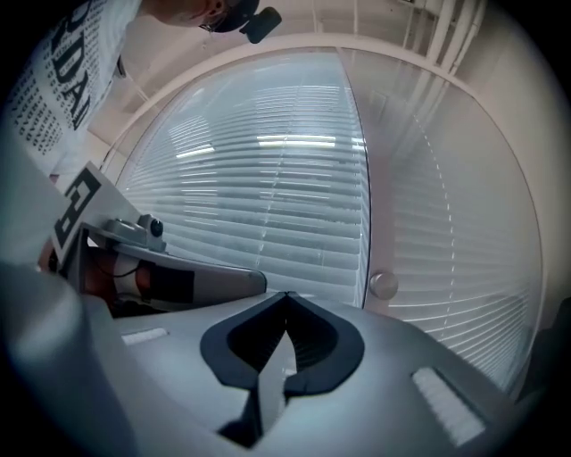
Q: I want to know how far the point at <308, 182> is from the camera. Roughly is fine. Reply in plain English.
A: Its depth is about 22 centimetres.
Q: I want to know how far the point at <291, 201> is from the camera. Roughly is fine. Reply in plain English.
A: Its depth is about 22 centimetres.
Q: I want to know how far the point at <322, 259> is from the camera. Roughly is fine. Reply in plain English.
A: Its depth is about 18 centimetres.
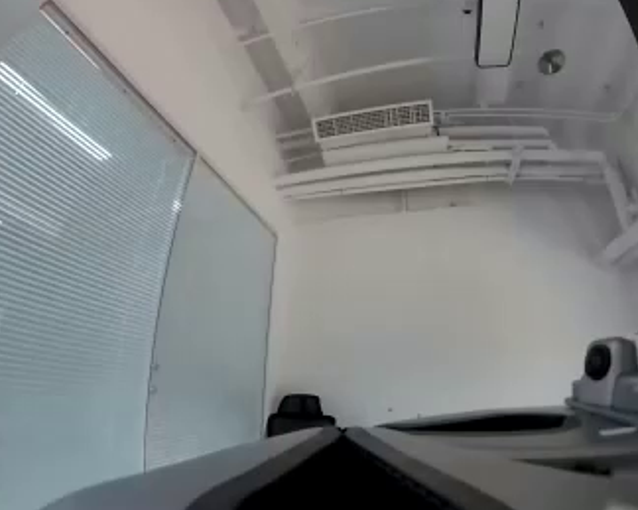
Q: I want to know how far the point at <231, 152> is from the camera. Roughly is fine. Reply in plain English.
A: Its depth is about 207 centimetres.
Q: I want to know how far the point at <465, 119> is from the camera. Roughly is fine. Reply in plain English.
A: Its depth is about 230 centimetres.
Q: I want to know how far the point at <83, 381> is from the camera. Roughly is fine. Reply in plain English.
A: Its depth is about 92 centimetres.
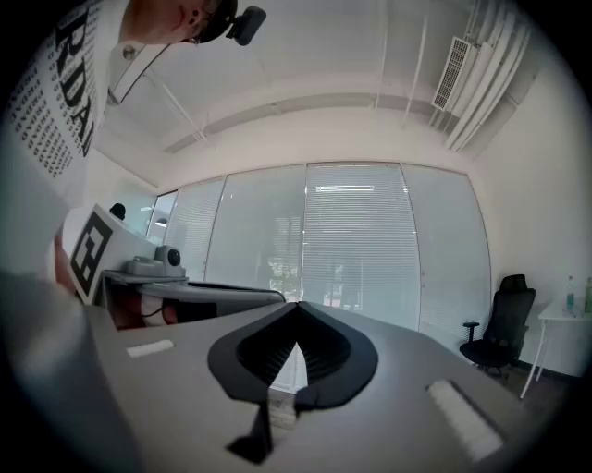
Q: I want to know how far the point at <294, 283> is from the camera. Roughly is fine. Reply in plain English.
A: Its depth is about 122 centimetres.
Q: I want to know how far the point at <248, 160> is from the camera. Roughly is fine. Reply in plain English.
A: Its depth is about 179 centimetres.
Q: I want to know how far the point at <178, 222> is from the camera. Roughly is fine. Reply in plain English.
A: Its depth is about 180 centimetres.
